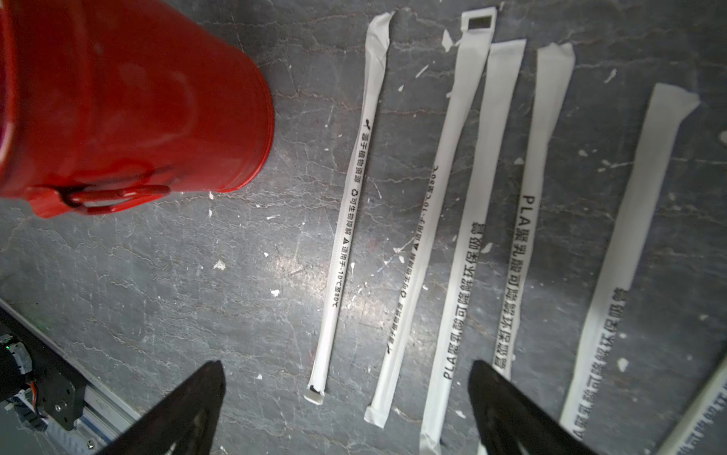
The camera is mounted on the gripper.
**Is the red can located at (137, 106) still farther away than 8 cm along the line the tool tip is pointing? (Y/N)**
N

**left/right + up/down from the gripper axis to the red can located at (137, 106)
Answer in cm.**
Move the gripper 7.9 cm to the left and 8.3 cm up.

